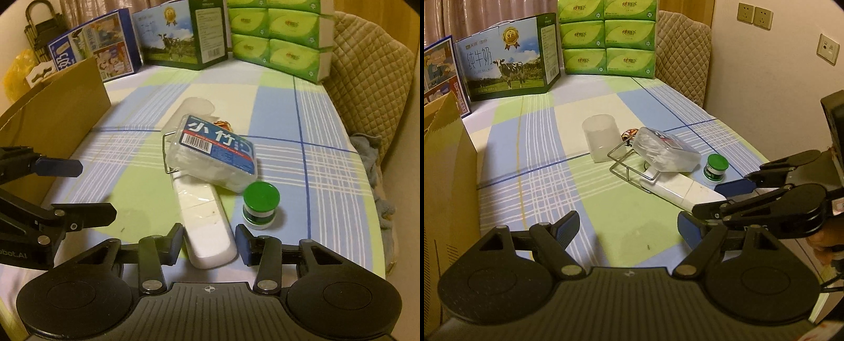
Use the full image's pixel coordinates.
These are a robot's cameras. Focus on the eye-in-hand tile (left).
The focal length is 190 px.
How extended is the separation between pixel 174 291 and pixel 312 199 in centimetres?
17.8

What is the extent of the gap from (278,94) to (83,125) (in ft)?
1.231

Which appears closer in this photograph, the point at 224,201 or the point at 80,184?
the point at 224,201

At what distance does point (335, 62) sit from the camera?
16.05 inches

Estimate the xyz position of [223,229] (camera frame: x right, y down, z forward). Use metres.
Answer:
(0.012, 0.040, 0.160)

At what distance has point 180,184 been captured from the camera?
0.195 meters

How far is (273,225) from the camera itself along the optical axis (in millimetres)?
173

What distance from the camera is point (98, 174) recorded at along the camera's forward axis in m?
0.245

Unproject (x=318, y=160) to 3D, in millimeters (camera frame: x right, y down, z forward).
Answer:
(138, -25, 219)

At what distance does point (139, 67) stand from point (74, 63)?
0.229 m

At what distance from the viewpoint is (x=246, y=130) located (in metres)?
0.269

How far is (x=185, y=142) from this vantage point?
0.168 meters

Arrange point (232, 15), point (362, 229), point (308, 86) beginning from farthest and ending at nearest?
point (232, 15) → point (308, 86) → point (362, 229)

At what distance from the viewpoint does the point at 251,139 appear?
0.833 ft

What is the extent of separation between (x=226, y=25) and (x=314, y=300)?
0.595 meters

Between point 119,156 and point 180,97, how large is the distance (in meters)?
0.175

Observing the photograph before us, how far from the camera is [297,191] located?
194 mm

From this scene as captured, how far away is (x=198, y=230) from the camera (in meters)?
0.161

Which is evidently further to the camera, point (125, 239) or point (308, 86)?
point (308, 86)

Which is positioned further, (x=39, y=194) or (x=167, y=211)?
(x=39, y=194)

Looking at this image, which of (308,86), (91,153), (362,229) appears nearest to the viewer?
(362,229)

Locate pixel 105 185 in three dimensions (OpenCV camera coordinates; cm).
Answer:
(-13.5, 0.5, 23.1)

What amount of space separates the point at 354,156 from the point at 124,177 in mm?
311
